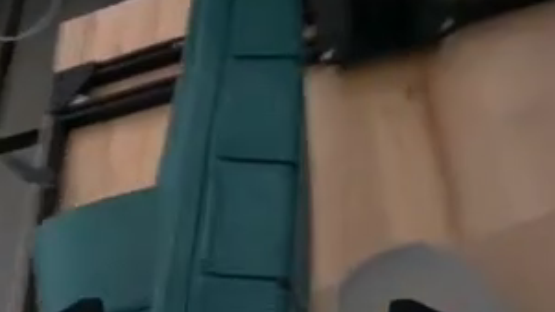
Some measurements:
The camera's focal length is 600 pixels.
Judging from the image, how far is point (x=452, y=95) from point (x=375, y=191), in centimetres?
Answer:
It's about 11.0 cm.
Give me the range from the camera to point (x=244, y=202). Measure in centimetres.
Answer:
Depth: 12.4 cm.
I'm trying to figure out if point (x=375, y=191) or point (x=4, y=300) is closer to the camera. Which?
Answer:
Point (x=375, y=191), it seems.
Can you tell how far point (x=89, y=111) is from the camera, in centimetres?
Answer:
Looks like 67.4 cm.
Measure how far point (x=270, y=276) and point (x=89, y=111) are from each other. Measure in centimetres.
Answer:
Somewhere around 60.0 cm.
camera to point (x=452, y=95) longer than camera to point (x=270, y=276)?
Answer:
Yes
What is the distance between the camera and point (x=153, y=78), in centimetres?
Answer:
67.2 cm from the camera.
